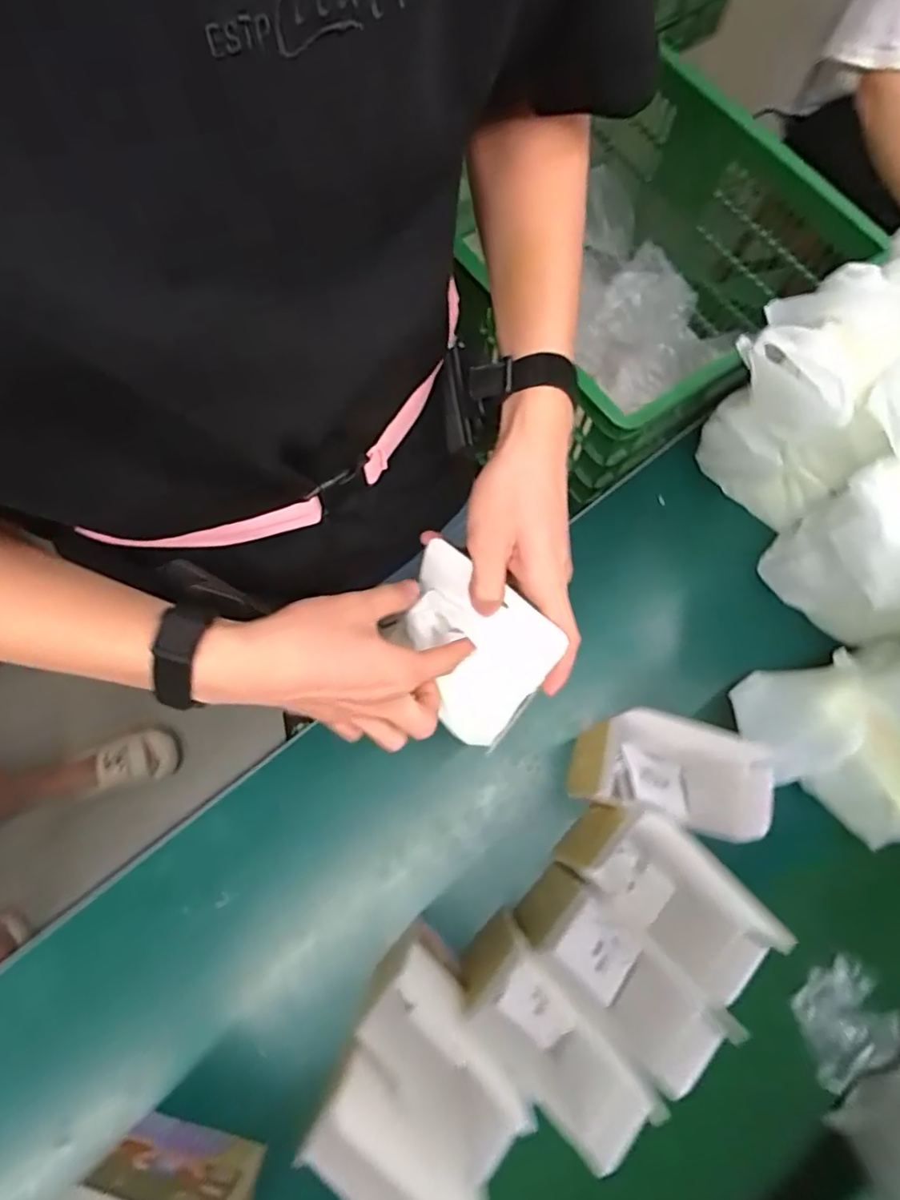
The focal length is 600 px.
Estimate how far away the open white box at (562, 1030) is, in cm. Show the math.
Opposite edges: (469, 946), (632, 1146)
Real size ~ 21.5 cm
Size in pixels = sqrt((632 - 469)**2 + (1146 - 946)**2) = 258 px
Depth = focal length * real size / size in pixels = 600 * 21.5 / 258 = 50.0 cm
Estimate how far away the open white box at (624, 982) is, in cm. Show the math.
Opposite edges: (554, 863), (716, 1054)
Real size ~ 21.6 cm
Size in pixels = sqrt((716 - 554)**2 + (1054 - 863)**2) = 250 px
Depth = focal length * real size / size in pixels = 600 * 21.6 / 250 = 51.8 cm
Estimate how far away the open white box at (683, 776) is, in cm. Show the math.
Opposite edges: (574, 742), (774, 800)
Real size ~ 19.1 cm
Size in pixels = sqrt((774 - 574)**2 + (800 - 742)**2) = 208 px
Depth = focal length * real size / size in pixels = 600 * 19.1 / 208 = 55.1 cm
